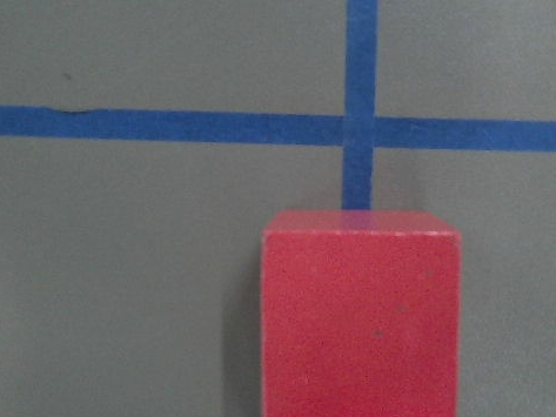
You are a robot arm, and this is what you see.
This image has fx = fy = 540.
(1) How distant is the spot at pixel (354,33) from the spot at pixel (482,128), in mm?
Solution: about 52 mm
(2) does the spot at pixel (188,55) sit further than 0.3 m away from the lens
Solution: no
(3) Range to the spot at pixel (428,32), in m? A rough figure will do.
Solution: about 0.17 m
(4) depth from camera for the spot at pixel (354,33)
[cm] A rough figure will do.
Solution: about 18 cm
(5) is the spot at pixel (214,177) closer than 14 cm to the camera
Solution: no
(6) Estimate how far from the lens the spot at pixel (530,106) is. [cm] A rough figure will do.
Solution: about 17 cm
